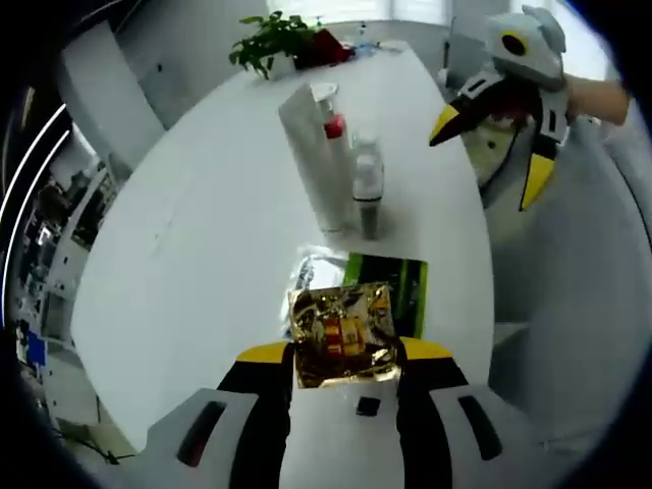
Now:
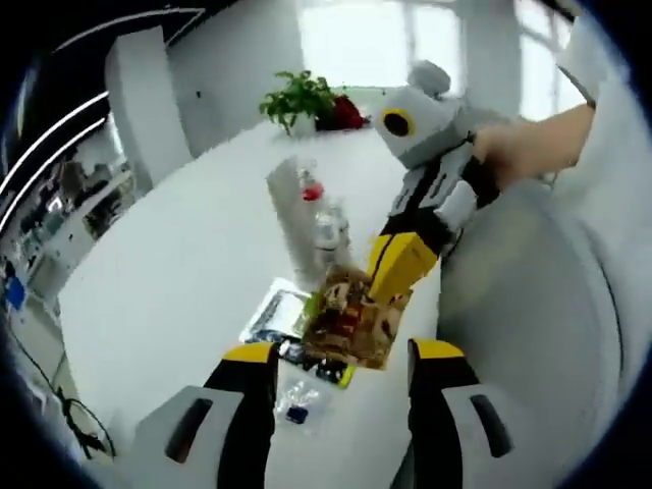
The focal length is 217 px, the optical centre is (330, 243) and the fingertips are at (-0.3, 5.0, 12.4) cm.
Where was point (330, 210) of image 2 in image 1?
[369, 147]
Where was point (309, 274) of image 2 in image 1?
[343, 232]
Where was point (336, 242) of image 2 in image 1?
[379, 190]
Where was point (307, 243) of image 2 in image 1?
[337, 193]
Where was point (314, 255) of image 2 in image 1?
[350, 208]
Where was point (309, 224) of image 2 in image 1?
[338, 168]
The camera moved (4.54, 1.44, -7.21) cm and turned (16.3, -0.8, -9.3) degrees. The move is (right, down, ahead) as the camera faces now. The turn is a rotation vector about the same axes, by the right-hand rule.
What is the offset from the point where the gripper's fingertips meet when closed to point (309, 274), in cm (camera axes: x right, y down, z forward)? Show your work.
In image 1: (343, 232)
Lens distortion: small
With the camera's turn undone = (343, 232) rotated by (-16.3, 0.8, 9.3) degrees = (343, 297)
Disparity in x = 343 - 309 = 34 px
Pixels from centre = 343 - 330 = 13 px
Depth = (focal length * move right - pixels from centre * move ahead) / disparity = (217 * 4.54 - 13 * (-7.21)) / 34 = (985.18 - (-93.73)) / 34 = 1078.91 / 34 = 31.7 cm
Right of the camera = (x - centre x) * depth / focal length = (309 - 330) * 31.7 / 217 = -3.1 cm
Down from the camera = (y - centre y) * depth / focal length = (274 - 243) * 31.7 / 217 = 4.5 cm
Offset = (right, down, depth) - fingertips = (-3.1, 4.5, 31.7) - (-0.3, 5.0, 12.4) = (-2.8, -0.5, 19.3) cm
Between the fingers? no
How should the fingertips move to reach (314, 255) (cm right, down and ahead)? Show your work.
In image 1: (350, 208)
Lens distortion: small
With the camera's turn undone = (350, 208) rotated by (-16.3, 0.8, 9.3) degrees = (353, 274)
Disparity in x = 353 - 314 = 39 px
Pixels from centre = 353 - 330 = 23 px
Depth = (focal length * move right - pixels from centre * move ahead) / disparity = (217 * 4.54 - 23 * (-7.21)) / 39 = (985.18 - (-165.83)) / 39 = 1151.01 / 39 = 29.5 cm
Right of the camera = (x - centre x) * depth / focal length = (314 - 330) * 29.5 / 217 = -2.2 cm
Down from the camera = (y - centre y) * depth / focal length = (255 - 243) * 29.5 / 217 = 1.6 cm
Offset = (right, down, depth) - fingertips = (-2.2, 1.6, 29.5) - (-0.3, 5.0, 12.4) = (-1.9, -3.4, 17.1) cm
Between the fingers? no
